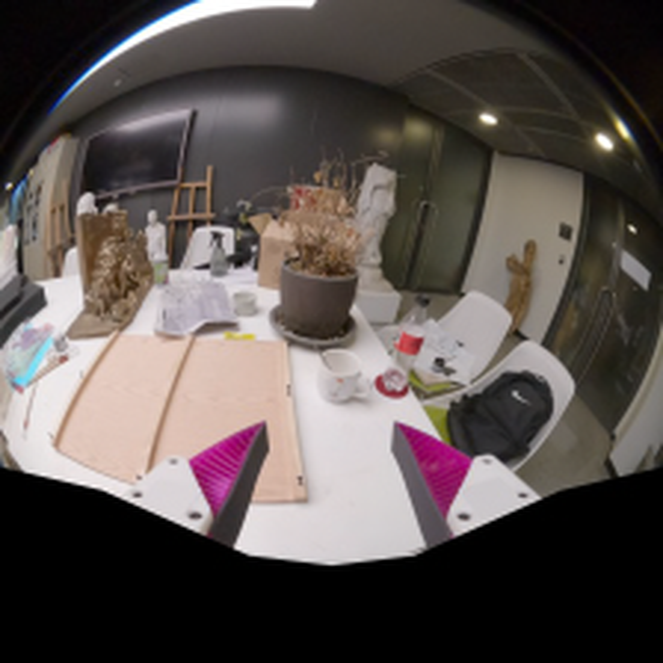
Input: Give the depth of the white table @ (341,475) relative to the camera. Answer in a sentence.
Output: The white table @ (341,475) is at a depth of 39.7 cm.
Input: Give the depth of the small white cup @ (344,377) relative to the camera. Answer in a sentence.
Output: The small white cup @ (344,377) is at a depth of 50.3 cm.
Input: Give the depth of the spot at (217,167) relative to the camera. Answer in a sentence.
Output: The spot at (217,167) is at a depth of 200.0 cm.
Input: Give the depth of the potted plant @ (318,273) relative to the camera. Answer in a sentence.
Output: The potted plant @ (318,273) is at a depth of 68.5 cm.
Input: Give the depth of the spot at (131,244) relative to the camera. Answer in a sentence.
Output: The spot at (131,244) is at a depth of 73.4 cm.
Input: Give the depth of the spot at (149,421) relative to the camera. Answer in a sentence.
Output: The spot at (149,421) is at a depth of 39.3 cm.
